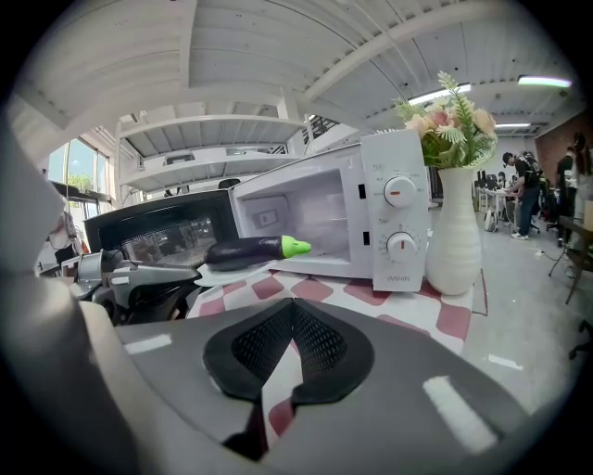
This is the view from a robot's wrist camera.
Between point column 310, row 161 and point column 306, row 339, the one closer to the camera is point column 306, row 339.
From the camera's viewpoint, the closer of point column 245, row 245 and point column 177, row 181 is point column 245, row 245.
Between point column 268, row 159 and point column 292, row 289, the one lying at greater depth is point column 268, row 159.
Point column 368, row 295 lies at roughly two hundred twenty-one millimetres from the camera.
